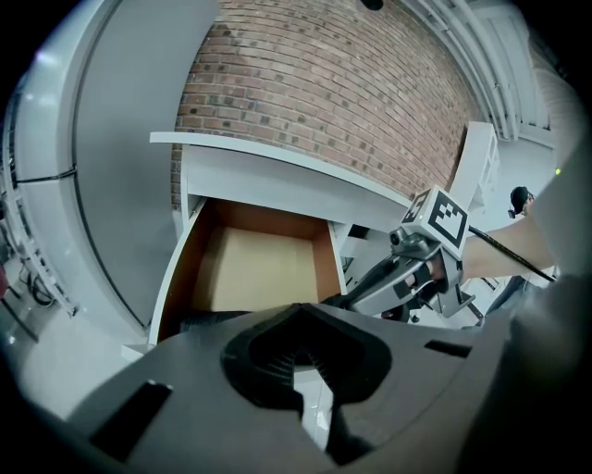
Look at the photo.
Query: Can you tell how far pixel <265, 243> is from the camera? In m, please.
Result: 0.363 metres
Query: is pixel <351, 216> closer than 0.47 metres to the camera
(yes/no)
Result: yes
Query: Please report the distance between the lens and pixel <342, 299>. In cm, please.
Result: 16.7 centimetres
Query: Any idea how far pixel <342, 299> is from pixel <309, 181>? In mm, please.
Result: 180 millimetres
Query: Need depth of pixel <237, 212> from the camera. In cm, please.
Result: 31.7 centimetres
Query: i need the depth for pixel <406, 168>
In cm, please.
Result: 80.0 centimetres
